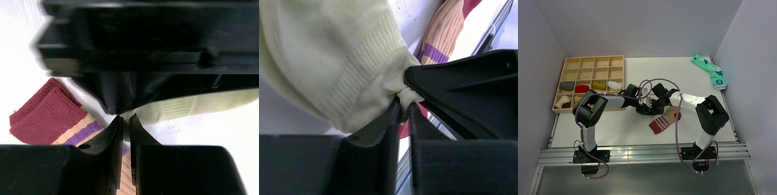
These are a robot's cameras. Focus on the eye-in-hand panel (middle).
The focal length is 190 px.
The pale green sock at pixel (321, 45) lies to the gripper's left.
